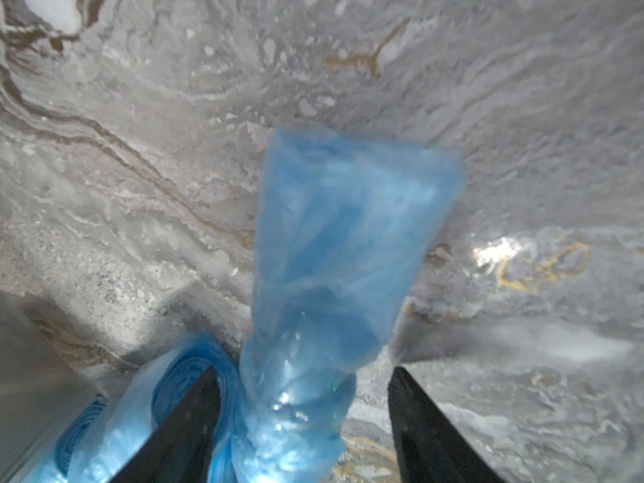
- sideways offset of the blue trash-bag roll at pixel [99, 460] from fingertips: Left: 8 centimetres
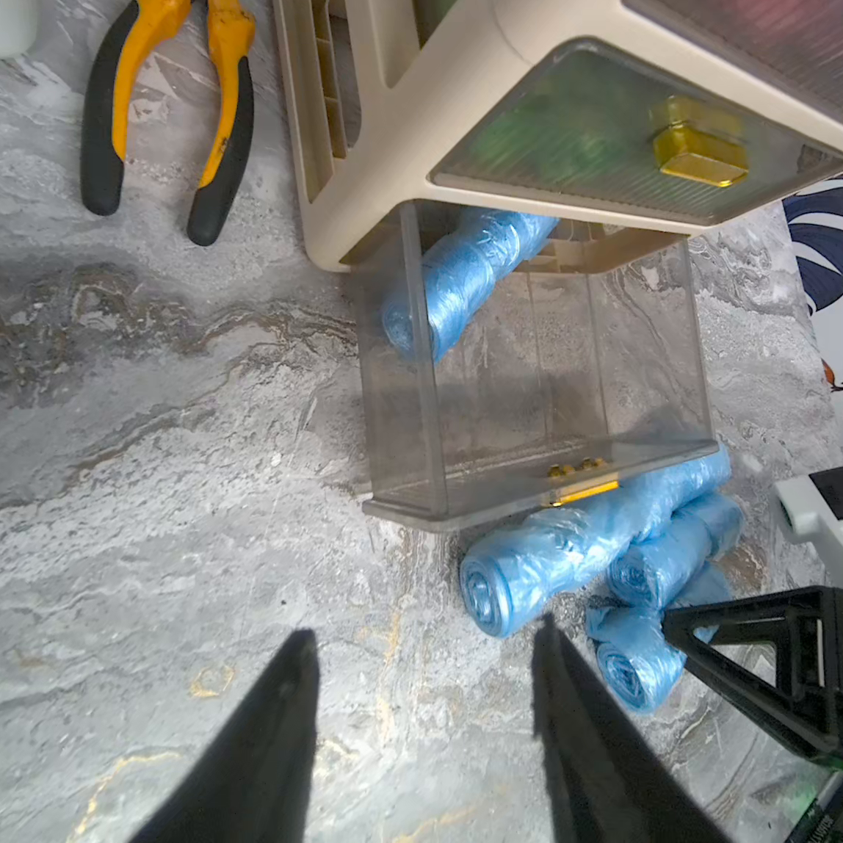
- sideways offset of the blue roll at pixel [497, 239] from fingertips: Right: 3 centimetres
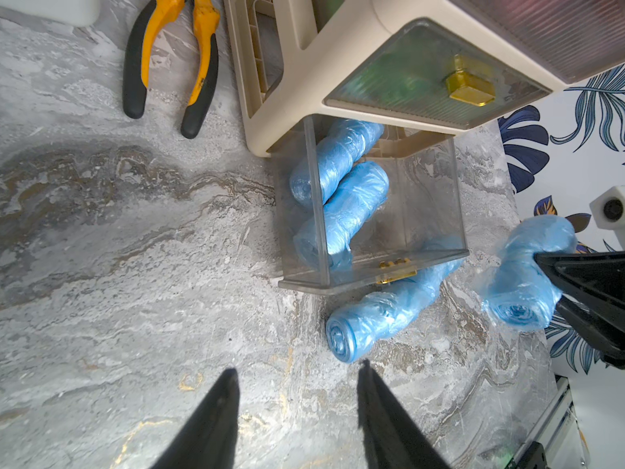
- sideways offset of the blue trash-bag roll at pixel [519, 292] from fingertips: Right: 18 centimetres
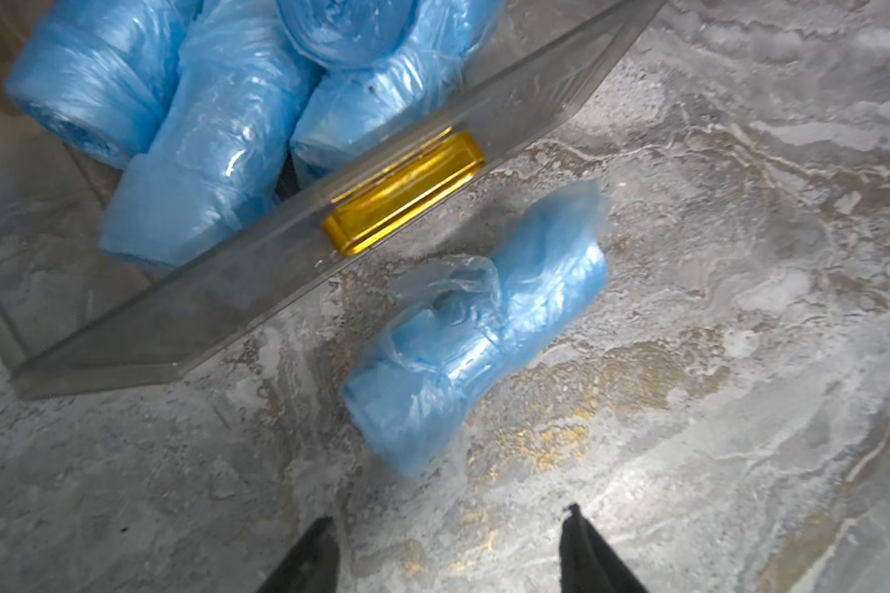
- sideways offset of the blue trash-bag roll at pixel [91, 77] from fingertips: Left: 10 centimetres
